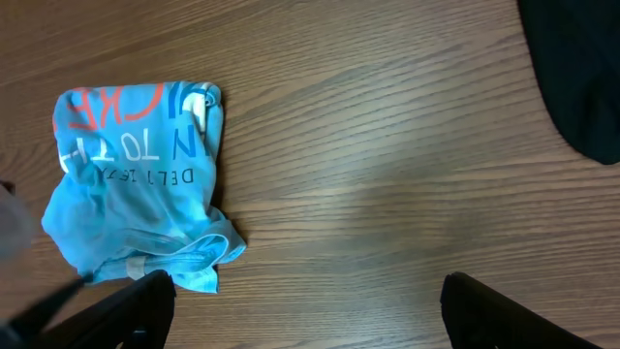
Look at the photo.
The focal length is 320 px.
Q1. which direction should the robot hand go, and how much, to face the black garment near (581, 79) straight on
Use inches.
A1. 9.4 inches to the right; 1.3 inches up

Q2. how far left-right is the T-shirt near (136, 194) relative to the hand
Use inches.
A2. 7.3 inches to the left

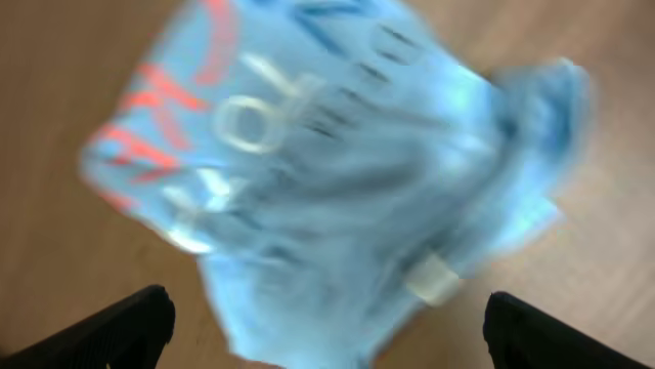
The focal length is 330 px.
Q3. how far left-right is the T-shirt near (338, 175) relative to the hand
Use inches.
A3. 0.3 inches to the right

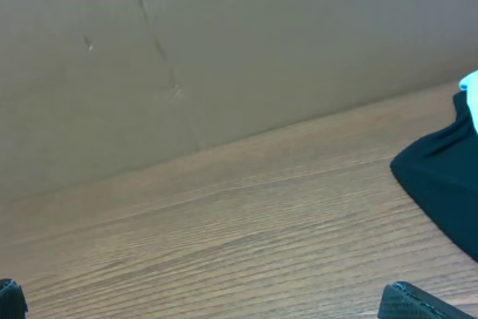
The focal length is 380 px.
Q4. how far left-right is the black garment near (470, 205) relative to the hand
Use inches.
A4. 9.0 inches to the right

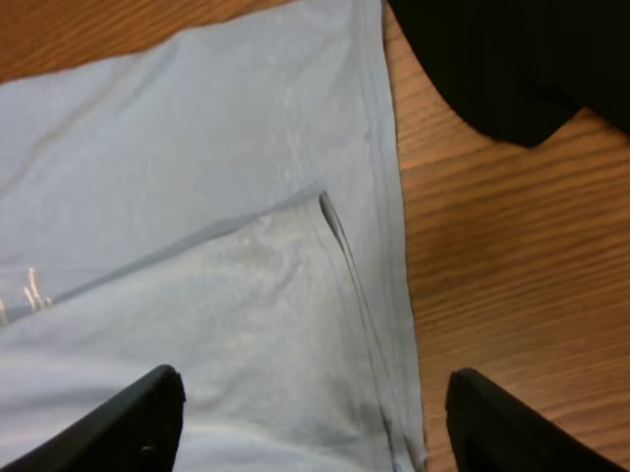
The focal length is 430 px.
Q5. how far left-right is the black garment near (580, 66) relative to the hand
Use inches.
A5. 5.1 inches to the right

